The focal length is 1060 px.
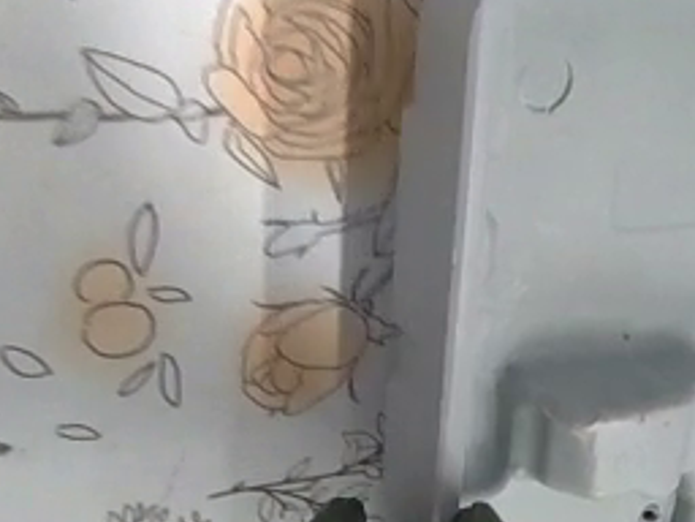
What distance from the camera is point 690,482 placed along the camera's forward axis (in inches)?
6.53

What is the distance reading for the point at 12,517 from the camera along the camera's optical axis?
0.137 m

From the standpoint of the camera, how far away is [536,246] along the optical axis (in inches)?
5.92

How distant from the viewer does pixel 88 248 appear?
131 millimetres

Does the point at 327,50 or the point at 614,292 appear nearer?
the point at 327,50

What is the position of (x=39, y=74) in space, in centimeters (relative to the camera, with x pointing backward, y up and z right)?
(-12.2, 2.0, -3.4)

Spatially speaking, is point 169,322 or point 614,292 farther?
point 614,292

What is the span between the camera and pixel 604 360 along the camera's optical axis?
6.30 inches

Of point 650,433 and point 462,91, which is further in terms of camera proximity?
point 650,433

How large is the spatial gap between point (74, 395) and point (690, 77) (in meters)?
0.095

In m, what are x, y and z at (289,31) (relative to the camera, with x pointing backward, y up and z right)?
(-0.132, 0.027, -0.007)

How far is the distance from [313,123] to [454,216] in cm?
2.2

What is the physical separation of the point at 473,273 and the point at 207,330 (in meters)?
0.036

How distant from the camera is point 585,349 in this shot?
15.9 centimetres

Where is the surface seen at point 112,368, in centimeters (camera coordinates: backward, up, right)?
(-13.6, -1.4, -3.0)

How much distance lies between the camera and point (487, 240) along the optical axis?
0.144 m

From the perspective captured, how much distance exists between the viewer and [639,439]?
0.149 metres

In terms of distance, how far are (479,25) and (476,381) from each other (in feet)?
0.175

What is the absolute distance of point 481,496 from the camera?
6.09 inches
